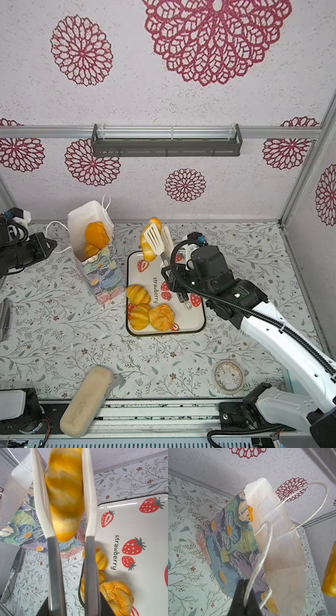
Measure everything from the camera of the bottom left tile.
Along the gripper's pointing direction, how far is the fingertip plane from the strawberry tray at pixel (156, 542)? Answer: Looks like 19.4 centimetres.
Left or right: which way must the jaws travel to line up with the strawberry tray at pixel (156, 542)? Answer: Right.
